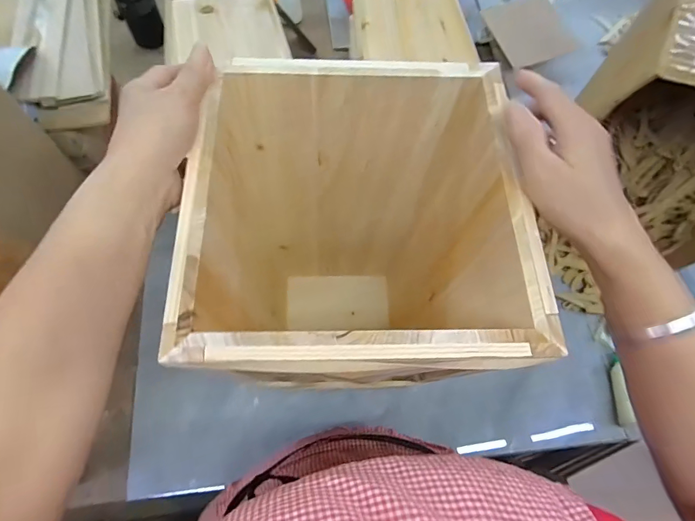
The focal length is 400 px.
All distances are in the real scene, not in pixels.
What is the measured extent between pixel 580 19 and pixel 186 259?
121.9 centimetres

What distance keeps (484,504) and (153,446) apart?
1.882ft

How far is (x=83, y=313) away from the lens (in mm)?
229

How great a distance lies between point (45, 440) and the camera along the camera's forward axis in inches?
7.94

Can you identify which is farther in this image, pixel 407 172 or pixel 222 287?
pixel 407 172

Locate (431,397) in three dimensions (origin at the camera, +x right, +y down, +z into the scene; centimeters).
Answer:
(14.0, 22.8, 67.8)

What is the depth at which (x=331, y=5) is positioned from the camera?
3.301 feet

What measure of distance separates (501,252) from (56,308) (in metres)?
0.297

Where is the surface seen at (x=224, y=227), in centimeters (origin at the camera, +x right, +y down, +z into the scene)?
(-10.1, -2.7, 33.3)

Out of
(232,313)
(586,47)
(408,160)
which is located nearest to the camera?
(232,313)

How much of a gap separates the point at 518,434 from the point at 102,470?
661 mm

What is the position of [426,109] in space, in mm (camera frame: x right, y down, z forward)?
(74, -142, 383)

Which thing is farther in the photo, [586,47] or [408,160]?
[586,47]

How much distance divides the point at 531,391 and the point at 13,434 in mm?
711

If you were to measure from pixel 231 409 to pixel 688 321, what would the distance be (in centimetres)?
59.7

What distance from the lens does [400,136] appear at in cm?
41.1

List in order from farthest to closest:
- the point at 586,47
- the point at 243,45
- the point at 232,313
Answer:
the point at 586,47 > the point at 243,45 > the point at 232,313

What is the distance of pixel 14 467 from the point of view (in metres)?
0.190

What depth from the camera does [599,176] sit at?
286 millimetres

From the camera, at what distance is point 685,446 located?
29.0 centimetres

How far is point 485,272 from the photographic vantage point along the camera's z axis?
0.338 meters

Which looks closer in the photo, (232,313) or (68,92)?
(232,313)

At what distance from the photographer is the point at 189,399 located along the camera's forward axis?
2.140 ft
